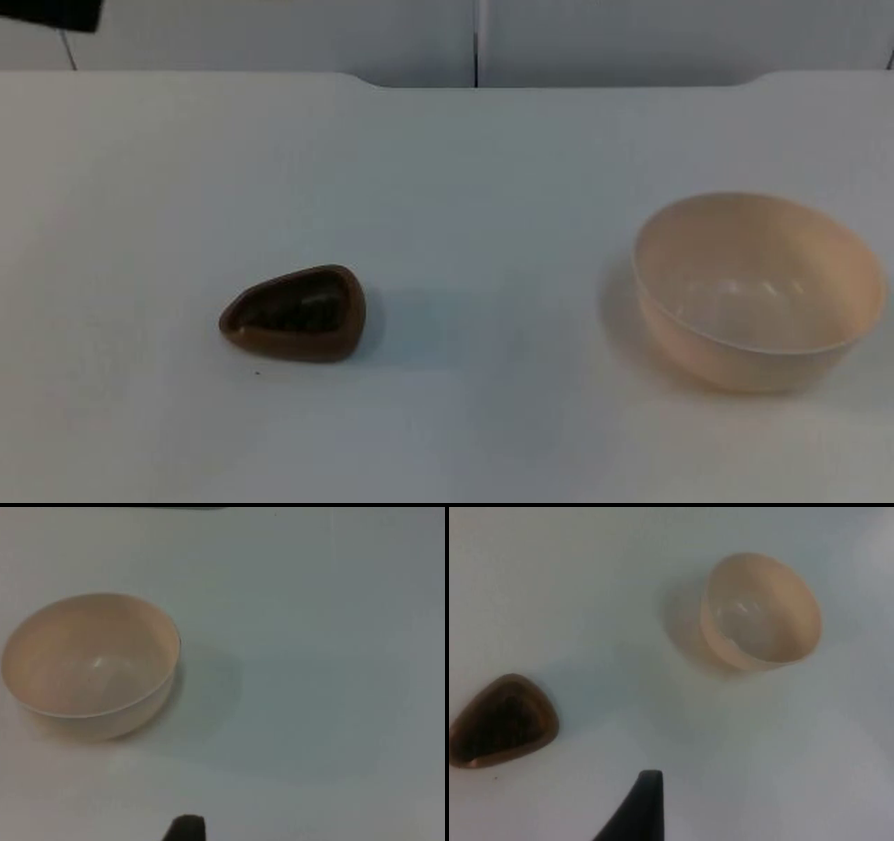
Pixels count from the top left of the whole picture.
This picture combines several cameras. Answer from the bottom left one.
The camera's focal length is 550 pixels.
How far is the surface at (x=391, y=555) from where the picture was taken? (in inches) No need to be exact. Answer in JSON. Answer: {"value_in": 26}
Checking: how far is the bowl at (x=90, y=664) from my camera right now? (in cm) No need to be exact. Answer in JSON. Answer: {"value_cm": 53}
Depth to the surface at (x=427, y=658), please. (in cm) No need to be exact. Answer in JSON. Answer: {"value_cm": 53}
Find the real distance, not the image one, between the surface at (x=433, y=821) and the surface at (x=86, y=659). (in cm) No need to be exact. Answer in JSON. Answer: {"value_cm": 34}
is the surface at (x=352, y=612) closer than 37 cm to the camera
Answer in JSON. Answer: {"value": false}
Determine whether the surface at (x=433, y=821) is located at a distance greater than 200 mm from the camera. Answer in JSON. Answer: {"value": true}
